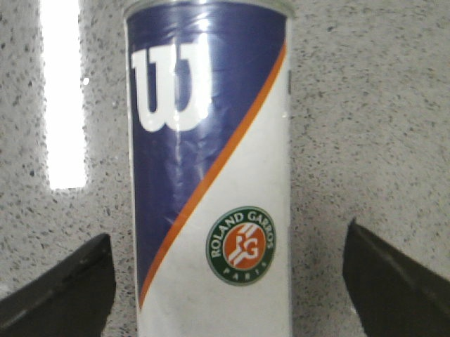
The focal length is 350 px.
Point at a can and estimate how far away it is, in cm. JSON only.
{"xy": [208, 60], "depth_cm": 12.0}
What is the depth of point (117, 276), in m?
0.192
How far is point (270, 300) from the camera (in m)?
0.138
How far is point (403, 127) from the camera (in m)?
0.224
